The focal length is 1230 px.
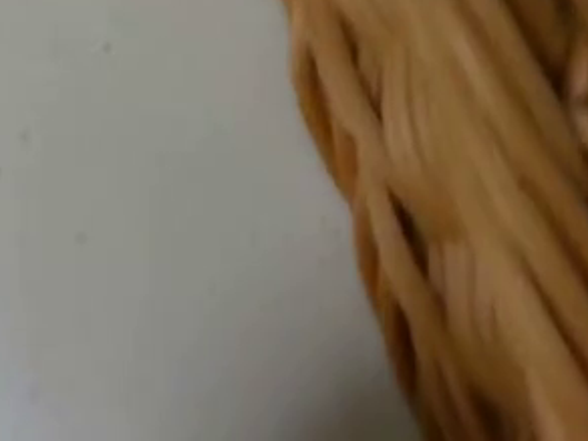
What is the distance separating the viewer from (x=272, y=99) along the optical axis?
172 mm

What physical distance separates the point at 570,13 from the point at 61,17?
64 mm

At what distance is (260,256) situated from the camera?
0.168 metres

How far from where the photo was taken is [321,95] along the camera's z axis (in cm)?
16.3

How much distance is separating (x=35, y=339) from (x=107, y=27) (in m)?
0.041

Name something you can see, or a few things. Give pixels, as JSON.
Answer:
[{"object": "basket", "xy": [530, 234]}]

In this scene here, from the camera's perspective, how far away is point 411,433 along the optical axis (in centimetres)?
17.9

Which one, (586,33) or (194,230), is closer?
(586,33)

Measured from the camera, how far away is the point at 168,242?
0.530 feet

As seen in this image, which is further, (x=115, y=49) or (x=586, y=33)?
(x=115, y=49)

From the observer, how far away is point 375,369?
17.6cm

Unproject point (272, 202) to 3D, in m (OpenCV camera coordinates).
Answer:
(-0.003, -0.003, 0.170)

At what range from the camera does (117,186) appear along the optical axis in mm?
159

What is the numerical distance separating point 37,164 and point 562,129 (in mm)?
64

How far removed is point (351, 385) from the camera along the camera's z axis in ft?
0.571

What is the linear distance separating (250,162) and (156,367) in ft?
0.103

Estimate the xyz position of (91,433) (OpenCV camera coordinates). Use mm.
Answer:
(-25, 27, 153)
